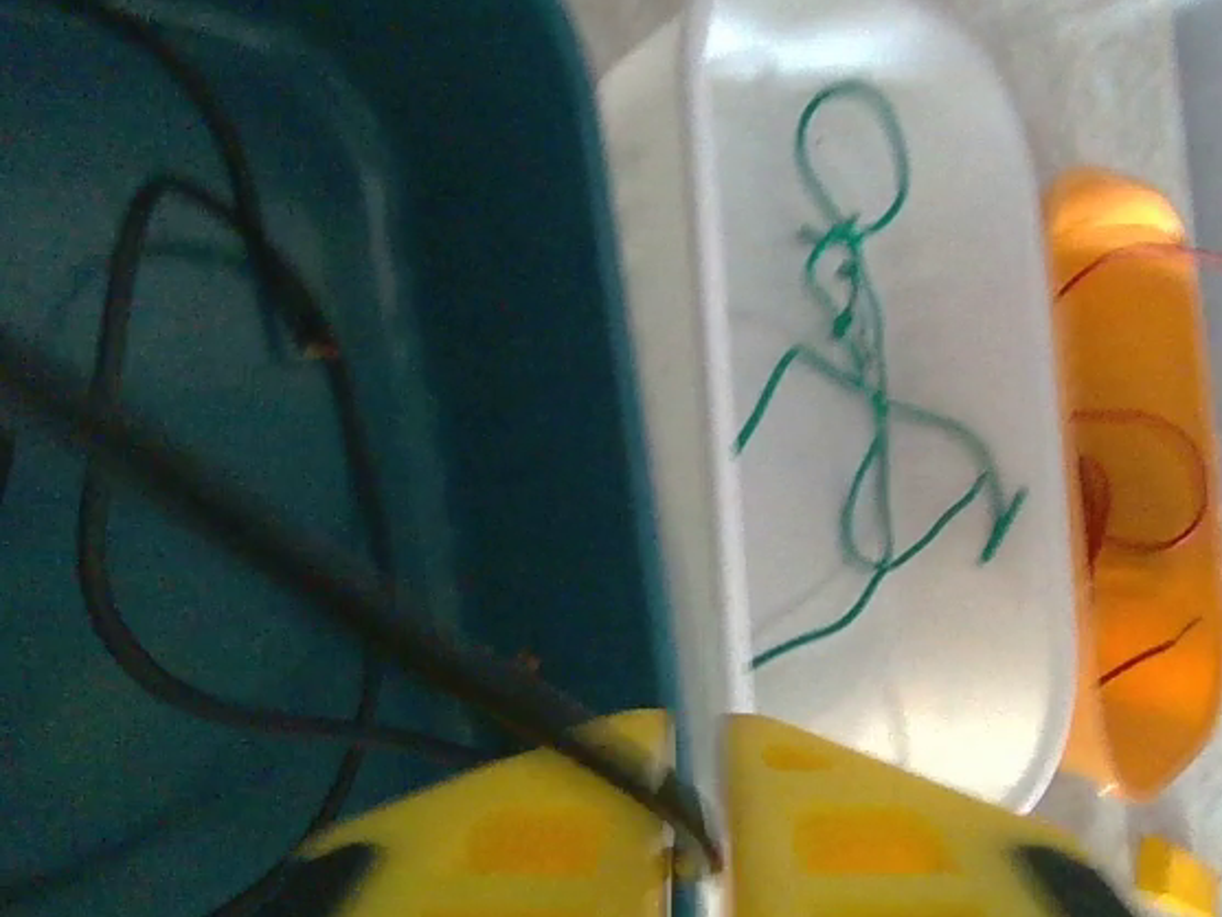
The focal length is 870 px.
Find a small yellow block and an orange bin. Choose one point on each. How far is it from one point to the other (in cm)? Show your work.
Small yellow block: pixel (1181, 885), depth: about 47.4 cm
Orange bin: pixel (1144, 446), depth: about 42.0 cm
Gap across the image: about 24.9 cm
Depth gap = 47.4 - 42.0 = 5.4 cm
Straight-line distance = sqrt(gap across the image^2 + depth gap^2) = sqrt(24.9^2 + 5.4^2) = 25.5 cm
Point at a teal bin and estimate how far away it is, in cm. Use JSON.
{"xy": [387, 51], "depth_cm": 17.8}
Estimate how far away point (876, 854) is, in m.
0.07
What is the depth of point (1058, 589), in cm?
28.7
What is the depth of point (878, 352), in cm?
32.4
